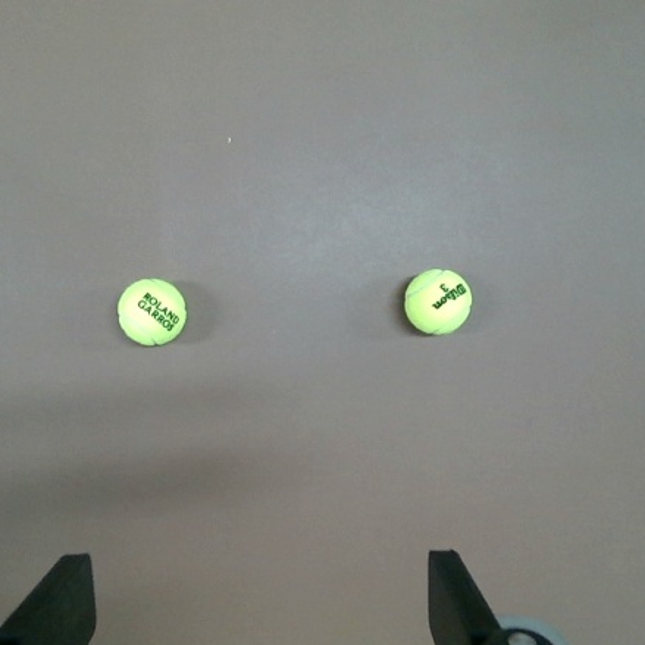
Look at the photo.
Query: Where is the yellow-green tennis ball at <153, 312> left-right relative to the gripper fingers, and how far, in inches? A rough figure will do.
Result: left by 5
Query: How far must you still advance to be level with the yellow-green tennis ball at <153, 312>, in inches? A rough figure will do. Digits only.
Result: 16
Query: As viewed from the wrist camera, by how much is the yellow-green tennis ball at <153, 312> above or below the gripper's line, in inches? A rough figure will do.
Result: up by 2
